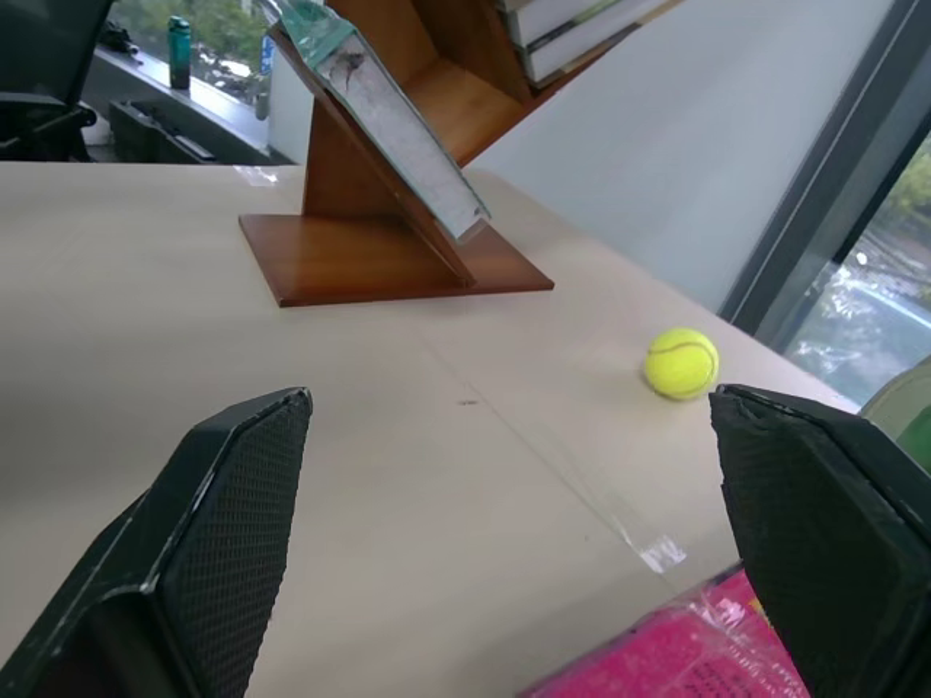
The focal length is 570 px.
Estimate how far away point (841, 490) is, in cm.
6.6
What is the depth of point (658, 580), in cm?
33.6
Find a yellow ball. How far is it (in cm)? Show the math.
Pixel: (680, 367)
Endpoints: (645, 364), (717, 364)
Size in pixels = 717 − 645 = 72 px
True size ≈ 5.7 cm
Depth = focal length × true size ÷ size in pixels = 570 × 5.7 ÷ 72 = 45.1 cm
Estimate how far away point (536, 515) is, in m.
0.355
